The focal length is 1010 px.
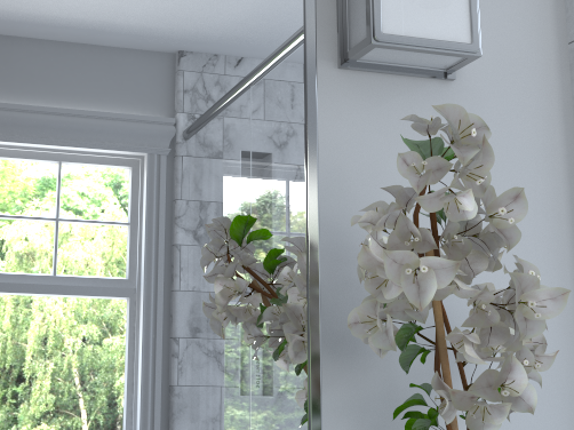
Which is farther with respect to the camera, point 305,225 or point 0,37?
point 305,225

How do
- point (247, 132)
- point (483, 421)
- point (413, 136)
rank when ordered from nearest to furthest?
point (483, 421)
point (247, 132)
point (413, 136)

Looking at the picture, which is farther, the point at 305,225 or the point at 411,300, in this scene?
the point at 305,225

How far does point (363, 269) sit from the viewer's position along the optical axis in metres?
1.05

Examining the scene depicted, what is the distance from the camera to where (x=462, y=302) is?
1.39 m

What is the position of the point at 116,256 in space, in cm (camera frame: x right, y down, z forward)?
(-20, 5, 121)

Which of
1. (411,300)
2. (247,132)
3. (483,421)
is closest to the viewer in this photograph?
(411,300)

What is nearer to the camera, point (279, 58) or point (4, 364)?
point (4, 364)

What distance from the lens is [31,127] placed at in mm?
1192

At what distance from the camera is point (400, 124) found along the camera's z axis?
1406 millimetres

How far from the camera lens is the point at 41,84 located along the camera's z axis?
1205 mm

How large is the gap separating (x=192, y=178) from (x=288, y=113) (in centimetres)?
16

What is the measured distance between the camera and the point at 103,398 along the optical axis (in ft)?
3.85

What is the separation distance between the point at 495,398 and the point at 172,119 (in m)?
0.50

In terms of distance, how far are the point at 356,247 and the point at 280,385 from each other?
0.70ft

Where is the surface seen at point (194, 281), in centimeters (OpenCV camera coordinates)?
(-11, 8, 124)

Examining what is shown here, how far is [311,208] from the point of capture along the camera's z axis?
4.28 feet

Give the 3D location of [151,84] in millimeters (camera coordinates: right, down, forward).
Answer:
(-170, -164, 1256)

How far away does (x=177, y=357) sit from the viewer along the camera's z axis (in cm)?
121

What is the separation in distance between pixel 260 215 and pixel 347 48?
272 millimetres

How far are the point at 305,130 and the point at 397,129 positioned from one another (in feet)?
0.49

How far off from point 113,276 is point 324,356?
29cm

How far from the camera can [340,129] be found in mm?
1370
